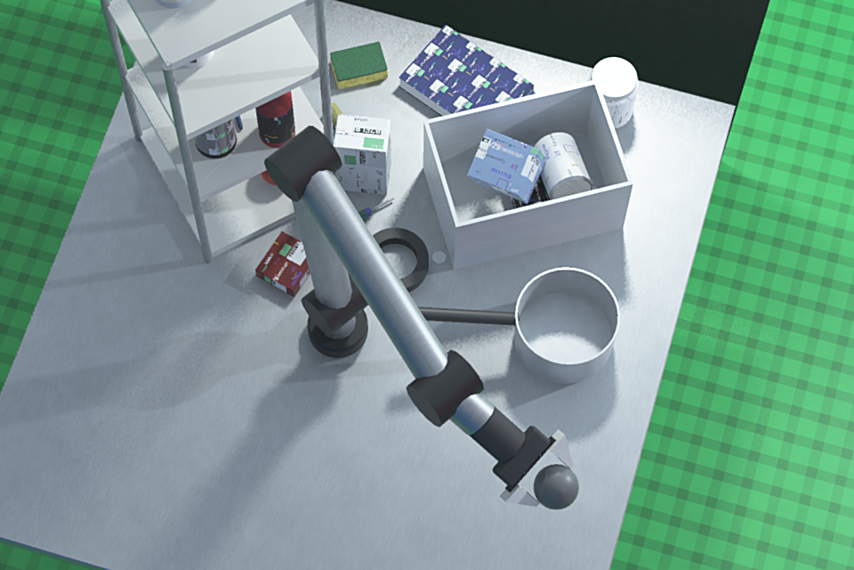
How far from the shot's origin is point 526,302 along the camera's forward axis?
11.368 feet

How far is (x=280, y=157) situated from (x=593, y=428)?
2.558 ft

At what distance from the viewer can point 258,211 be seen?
3543mm

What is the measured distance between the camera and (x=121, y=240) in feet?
11.61

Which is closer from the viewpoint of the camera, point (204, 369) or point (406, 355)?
point (406, 355)

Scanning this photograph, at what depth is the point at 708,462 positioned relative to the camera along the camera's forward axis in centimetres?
403.7

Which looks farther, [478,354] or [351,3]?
[351,3]

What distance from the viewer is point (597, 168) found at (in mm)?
3598

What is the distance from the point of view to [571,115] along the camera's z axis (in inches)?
140.06

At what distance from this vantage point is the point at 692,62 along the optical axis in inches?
155.40

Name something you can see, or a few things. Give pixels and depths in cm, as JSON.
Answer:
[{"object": "box", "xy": [363, 153], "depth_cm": 344.3}]

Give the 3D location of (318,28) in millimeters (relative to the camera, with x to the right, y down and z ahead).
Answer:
(-157, -374, 3039)

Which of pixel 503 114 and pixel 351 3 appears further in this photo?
pixel 351 3

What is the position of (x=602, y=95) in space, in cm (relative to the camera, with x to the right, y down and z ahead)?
(29.2, -31.4, 346.5)

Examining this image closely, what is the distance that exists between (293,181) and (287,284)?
549 millimetres

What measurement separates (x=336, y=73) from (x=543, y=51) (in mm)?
590

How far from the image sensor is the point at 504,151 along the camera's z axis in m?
3.40

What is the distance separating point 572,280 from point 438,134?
332mm
